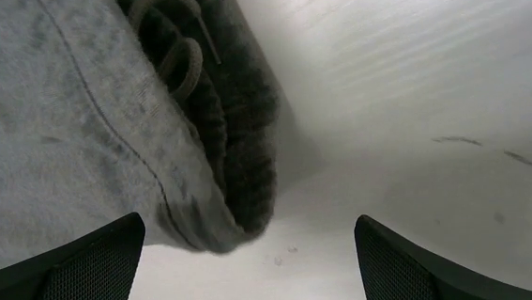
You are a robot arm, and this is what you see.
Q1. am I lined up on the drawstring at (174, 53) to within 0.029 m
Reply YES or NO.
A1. NO

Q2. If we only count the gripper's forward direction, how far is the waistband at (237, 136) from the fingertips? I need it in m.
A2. approximately 0.041 m

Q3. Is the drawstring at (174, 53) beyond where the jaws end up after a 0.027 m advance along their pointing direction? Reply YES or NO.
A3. YES

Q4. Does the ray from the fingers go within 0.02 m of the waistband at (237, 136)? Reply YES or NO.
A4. YES

